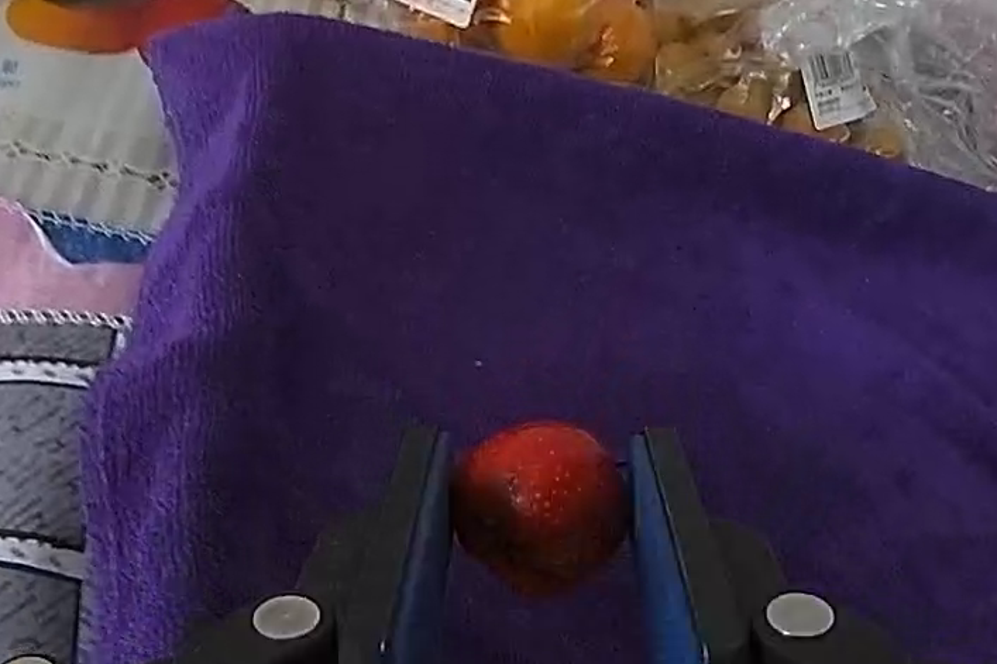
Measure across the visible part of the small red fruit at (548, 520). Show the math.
True size ≈ 2.4 cm
Edges: (498, 431), (582, 580)
Size in the image = √((582 − 498)² + (580 − 431)²) = 171 px
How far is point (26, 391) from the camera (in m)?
0.147
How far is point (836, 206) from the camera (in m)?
0.261
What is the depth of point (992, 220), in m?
0.280
